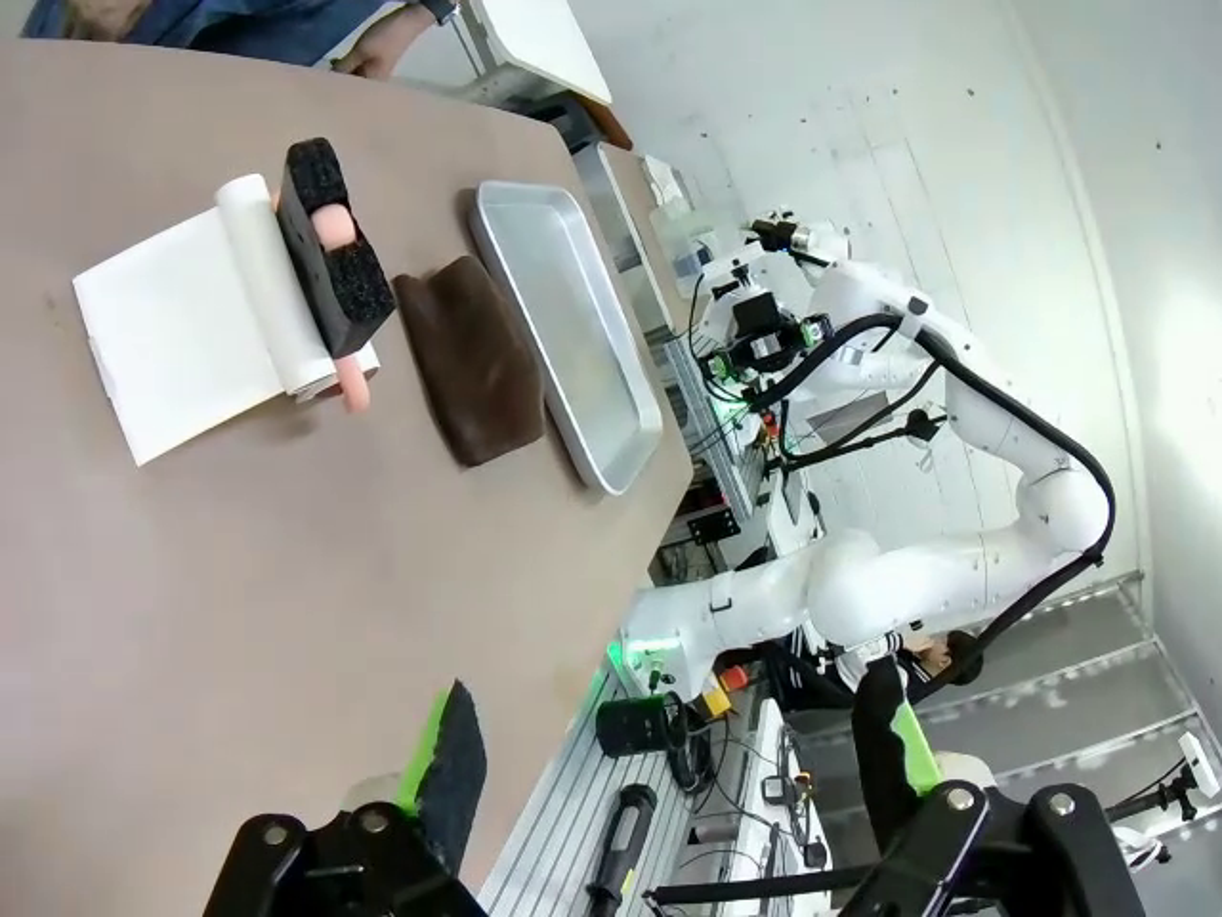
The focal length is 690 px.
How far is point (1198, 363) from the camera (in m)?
2.117
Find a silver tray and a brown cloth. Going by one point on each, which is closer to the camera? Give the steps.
Silver tray: at (537, 243), depth ≈ 79.8 cm
Brown cloth: at (478, 363), depth ≈ 55.7 cm
Comparison: 55.7 < 79.8
Closer to the camera: brown cloth
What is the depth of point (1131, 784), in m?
2.201
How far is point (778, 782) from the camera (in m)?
1.103
